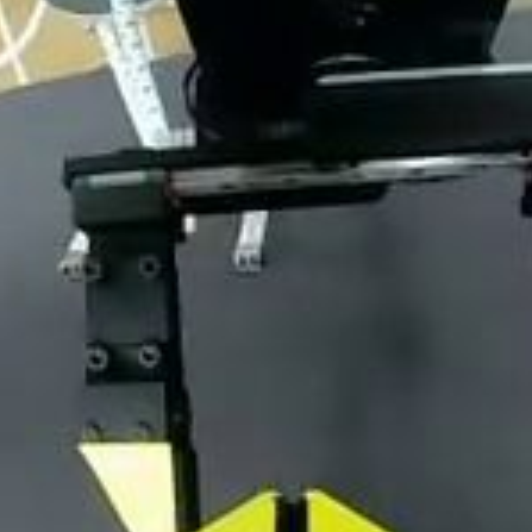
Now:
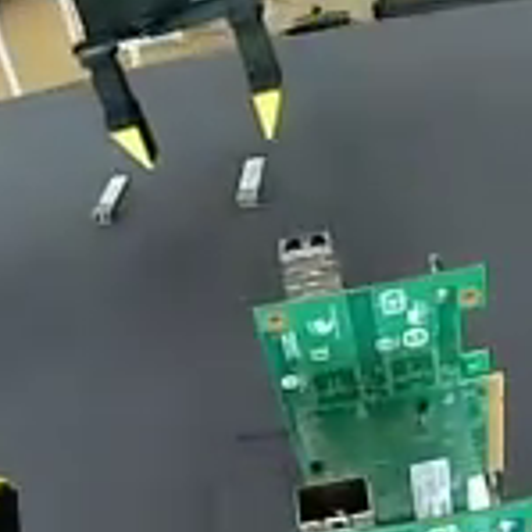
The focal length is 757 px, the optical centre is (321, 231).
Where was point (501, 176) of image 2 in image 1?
out of view
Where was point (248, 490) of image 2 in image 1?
out of view
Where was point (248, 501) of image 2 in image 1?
out of view
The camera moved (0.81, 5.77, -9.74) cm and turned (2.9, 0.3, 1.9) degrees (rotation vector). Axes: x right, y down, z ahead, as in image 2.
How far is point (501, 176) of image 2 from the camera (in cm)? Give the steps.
In image 1: out of view, so can't triangulate
Depth by eye: about 49.0 cm
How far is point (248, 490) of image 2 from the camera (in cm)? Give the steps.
In image 1: out of view, so can't triangulate
Depth by eye: about 32.9 cm
